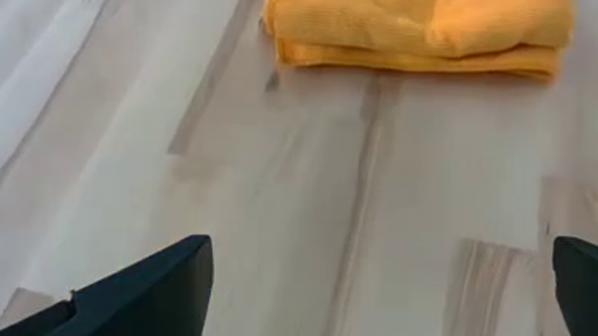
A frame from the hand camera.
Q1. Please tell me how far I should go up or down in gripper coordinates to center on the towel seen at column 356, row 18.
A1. up by 3.4 centimetres

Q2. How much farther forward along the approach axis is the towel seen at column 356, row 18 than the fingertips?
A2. roughly 23.9 centimetres

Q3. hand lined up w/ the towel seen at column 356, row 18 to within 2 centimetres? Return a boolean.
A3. false

